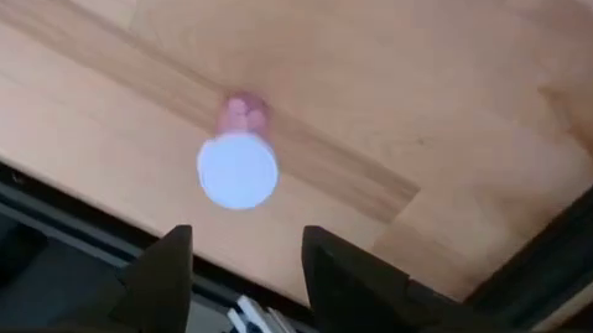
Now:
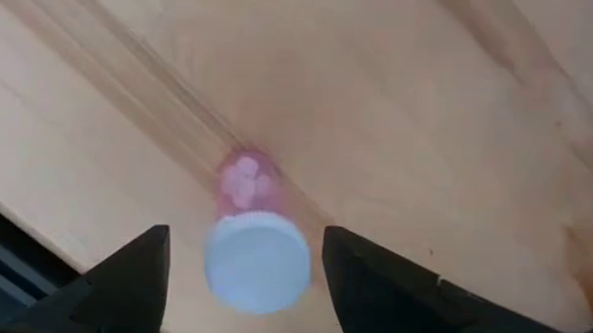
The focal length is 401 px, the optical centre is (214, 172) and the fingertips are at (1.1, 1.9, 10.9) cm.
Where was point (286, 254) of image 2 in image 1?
[255, 158]
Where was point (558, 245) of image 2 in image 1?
[542, 107]
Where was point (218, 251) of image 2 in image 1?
[205, 167]
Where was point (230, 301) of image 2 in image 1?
[226, 201]
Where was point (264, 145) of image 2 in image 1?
[250, 88]
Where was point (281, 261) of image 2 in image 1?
[253, 164]
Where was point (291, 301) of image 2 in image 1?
[268, 195]
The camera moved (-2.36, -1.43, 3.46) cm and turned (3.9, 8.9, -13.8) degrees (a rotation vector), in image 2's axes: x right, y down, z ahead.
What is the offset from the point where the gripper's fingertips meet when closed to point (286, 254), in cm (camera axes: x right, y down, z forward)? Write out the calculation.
Match in image 1: (255, 158)
Lens distortion: small
Without the rotation = (255, 158) rotated by (-3.9, -8.9, 13.8) degrees = (192, 188)
Shift in x = 192 - 286 = -94 px
Pixels from centre = 192 - 214 = -22 px
Depth = (focal length × move right - pixels from centre × move ahead) / shift = (401 × (-2.36) - (-22) × 3.46) / (-94) = (-946.36 - (-76.12)) / (-94) = -870.24 / (-94) = 9.3 cm
Right of the camera = (x - centre x) × depth / focal length = (286 - 214) × 9.3 / 401 = 1.7 cm
Down from the camera = (y - centre y) × depth / focal length = (254 - 172) × 9.3 / 401 = 1.9 cm
From the fingertips = (right, down, depth) - fingertips = (1.7, 1.9, 9.3) - (1.1, 1.9, 10.9) = (0.6, 0.0, -1.6) cm
Would closing now pinch that exact spot? yes
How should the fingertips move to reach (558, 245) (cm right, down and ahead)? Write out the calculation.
Match in image 1: (542, 107)
Lens distortion: small
Without the rotation = (542, 107) rotated by (-3.9, -8.9, 13.8) degrees = (451, 204)
Shift in x = 451 - 558 = -107 px
Pixels from centre = 451 - 214 = 237 px
Depth = (focal length × move right - pixels from centre × move ahead) / shift = (401 × (-2.36) - 237 × 3.46) / (-107) = (-946.36 - 820.02) / (-107) = -1766.38 / (-107) = 16.5 cm
Right of the camera ≈ 14.4 cm
Down from the camera ≈ 3.1 cm
From the fingertips = (right, down, depth) - fingertips = (14.4, 3.1, 16.5) - (1.1, 1.9, 10.9) = (13.3, 1.2, 5.6) cm
Would closing now pinch that exact spot? no
